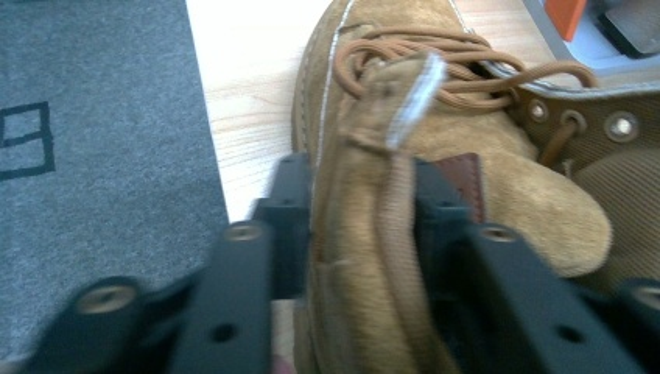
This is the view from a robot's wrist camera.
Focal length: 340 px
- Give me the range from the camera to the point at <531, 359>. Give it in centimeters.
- ~4.9 cm
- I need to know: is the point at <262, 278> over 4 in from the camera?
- no
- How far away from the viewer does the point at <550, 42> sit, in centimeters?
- ~28.6 cm
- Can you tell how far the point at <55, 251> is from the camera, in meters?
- ~0.740 m
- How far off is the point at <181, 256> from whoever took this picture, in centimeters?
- ~77.7 cm
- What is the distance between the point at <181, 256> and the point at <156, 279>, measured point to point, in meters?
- ~0.071 m
